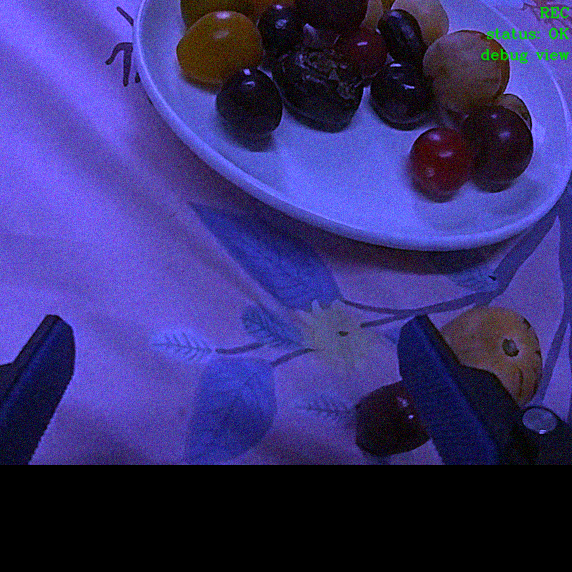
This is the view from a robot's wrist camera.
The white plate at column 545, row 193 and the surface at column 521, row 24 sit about 0.22 m from each other.
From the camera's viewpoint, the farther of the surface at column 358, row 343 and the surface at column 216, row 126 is the surface at column 216, row 126.
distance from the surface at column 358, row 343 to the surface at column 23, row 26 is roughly 0.27 m
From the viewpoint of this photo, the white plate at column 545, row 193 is 0.22 m away.
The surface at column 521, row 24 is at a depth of 0.36 m.
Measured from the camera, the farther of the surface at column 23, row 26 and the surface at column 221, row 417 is the surface at column 23, row 26.
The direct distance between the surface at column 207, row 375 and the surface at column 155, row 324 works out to 0.03 m.
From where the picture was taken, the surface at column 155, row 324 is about 0.18 m away.
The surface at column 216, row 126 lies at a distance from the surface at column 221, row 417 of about 0.13 m.
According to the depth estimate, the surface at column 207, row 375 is 0.17 m from the camera.
